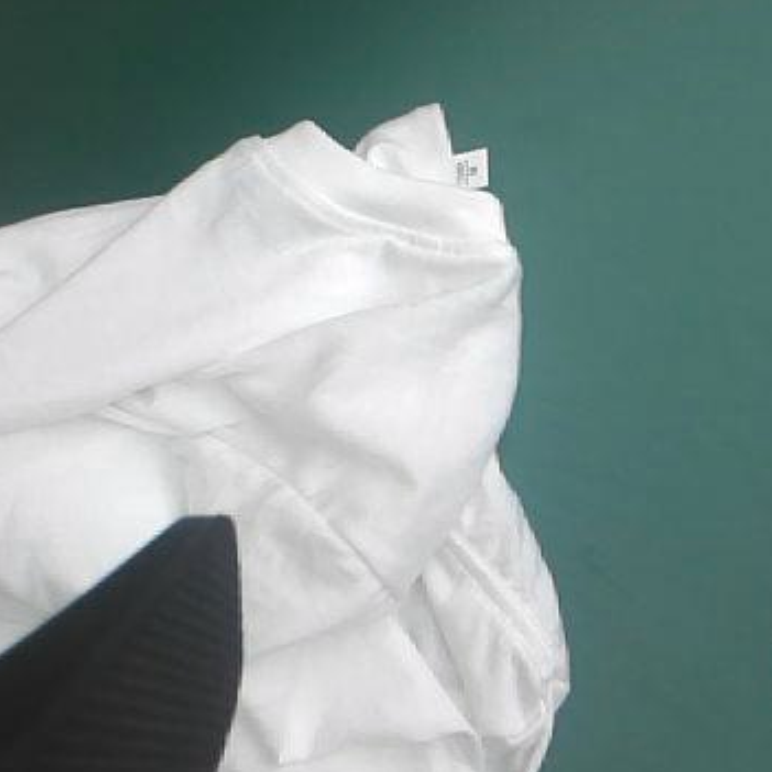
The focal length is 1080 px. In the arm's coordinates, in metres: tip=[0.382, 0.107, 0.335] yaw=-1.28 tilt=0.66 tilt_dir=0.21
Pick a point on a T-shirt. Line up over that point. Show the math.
T-shirt: pixel (245, 432)
Spot straight below the gripper: (452, 622)
Error right in the image: about -0.069 m
Error up in the image: about 0.057 m
Image right, in the arm's axes = (cos(yaw), sin(yaw)) = (cos(-1.28), sin(-1.28)) = (0.287, -0.958)
Image up, in the arm's axes = (-sin(yaw), cos(yaw)) = (0.958, 0.287)
Move = error right * image right + error up * image up = -0.069 * (0.287, -0.958) + 0.057 * (0.958, 0.287) = (0.035, 0.082) m
Target = tip + move = (0.382, 0.107) + (0.035, 0.082) = (0.417, 0.189) m
Length of the move = sqrt(0.035^2 + 0.082^2) = 0.089 m
Lined up before the move (within 0.02 m)? 0.089 >= 0.02, so no
